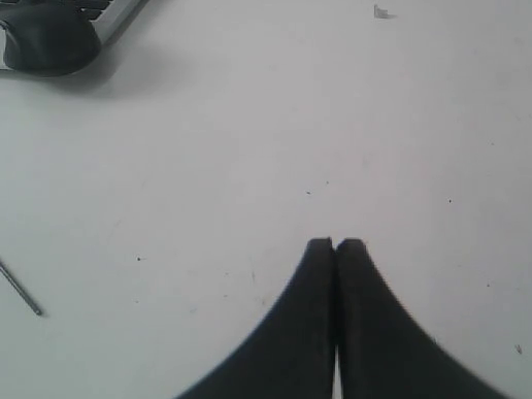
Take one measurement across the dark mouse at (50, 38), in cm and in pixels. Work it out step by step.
Real span ≈ 5.4 cm
Endpoints: (48, 3), (54, 74)
Apparent span = sqrt((54 - 48)^2 + (74 - 3)^2) = 71 px
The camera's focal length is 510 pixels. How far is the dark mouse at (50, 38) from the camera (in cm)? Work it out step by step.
Distance = focal length * real span / apparent span = 510 * 5.4 / 71 = 38.8 cm
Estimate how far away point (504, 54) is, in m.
0.464
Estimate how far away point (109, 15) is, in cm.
44.1
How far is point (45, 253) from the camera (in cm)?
27.2
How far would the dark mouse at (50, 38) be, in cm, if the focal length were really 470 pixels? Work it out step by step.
Distance = focal length * real span / apparent span = 470 * 5.4 / 71 = 35.7 cm
